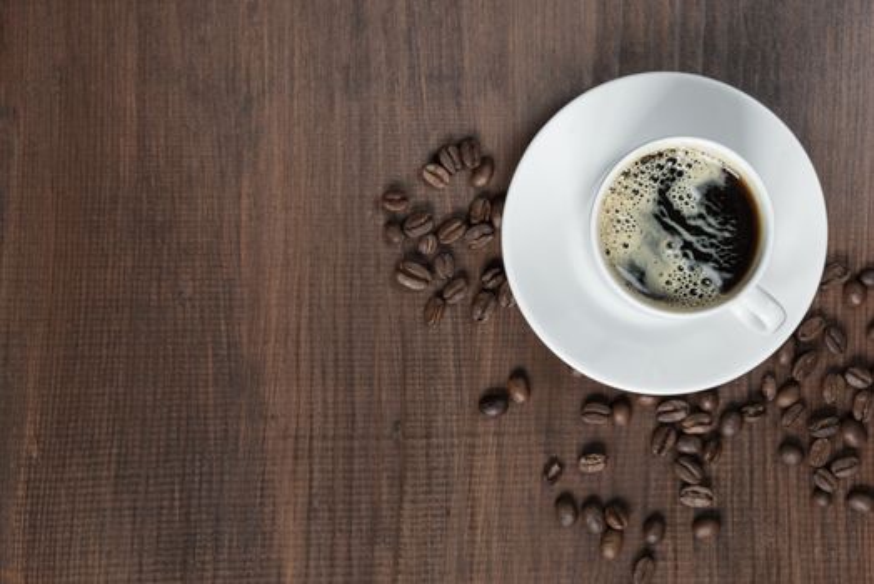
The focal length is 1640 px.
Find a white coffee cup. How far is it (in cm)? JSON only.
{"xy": [748, 289], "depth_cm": 68.6}
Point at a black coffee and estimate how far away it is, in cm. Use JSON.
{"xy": [679, 229], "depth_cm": 70.6}
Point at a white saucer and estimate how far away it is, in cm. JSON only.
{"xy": [569, 256], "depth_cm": 72.5}
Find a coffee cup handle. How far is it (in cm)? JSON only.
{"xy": [759, 311], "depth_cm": 69.3}
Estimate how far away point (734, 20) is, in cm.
77.3
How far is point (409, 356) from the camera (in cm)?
77.2
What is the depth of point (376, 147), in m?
0.77
